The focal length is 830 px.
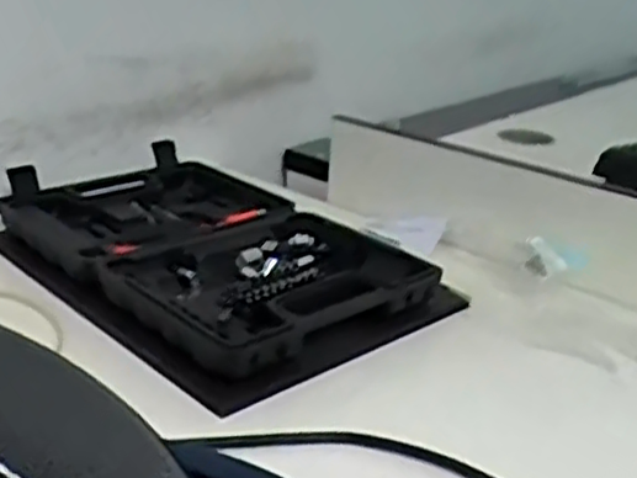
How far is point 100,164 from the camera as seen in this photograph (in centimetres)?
84.8

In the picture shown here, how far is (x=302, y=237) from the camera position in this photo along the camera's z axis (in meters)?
0.719

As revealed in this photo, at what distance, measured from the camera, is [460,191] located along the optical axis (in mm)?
775

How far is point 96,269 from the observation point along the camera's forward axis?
611 mm

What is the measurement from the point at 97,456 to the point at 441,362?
420 mm

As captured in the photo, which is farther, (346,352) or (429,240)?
(429,240)

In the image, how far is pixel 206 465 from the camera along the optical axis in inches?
12.87

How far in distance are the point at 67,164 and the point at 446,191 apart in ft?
1.229

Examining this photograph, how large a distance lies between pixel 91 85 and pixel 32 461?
651mm

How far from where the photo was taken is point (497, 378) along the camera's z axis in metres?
0.638

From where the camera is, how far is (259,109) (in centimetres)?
108.3

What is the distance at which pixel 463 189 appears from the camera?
770 millimetres

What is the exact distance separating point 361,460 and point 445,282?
0.239 m

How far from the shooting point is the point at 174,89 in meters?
0.900

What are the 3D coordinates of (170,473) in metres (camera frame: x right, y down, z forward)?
(-0.051, 0.082, 0.291)

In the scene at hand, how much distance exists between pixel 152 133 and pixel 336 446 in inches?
18.71

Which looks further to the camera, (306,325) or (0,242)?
(0,242)

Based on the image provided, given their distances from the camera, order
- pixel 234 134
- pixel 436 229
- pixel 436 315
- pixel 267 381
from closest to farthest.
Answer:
pixel 267 381 < pixel 436 315 < pixel 436 229 < pixel 234 134

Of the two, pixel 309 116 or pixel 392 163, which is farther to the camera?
pixel 309 116

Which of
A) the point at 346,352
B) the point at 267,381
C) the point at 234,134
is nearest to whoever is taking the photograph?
the point at 267,381

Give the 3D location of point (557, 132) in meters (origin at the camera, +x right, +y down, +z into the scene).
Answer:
(0.342, -0.153, 1.178)

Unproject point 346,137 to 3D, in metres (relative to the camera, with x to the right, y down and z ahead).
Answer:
(0.030, -0.106, 0.862)

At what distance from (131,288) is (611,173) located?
0.503 meters
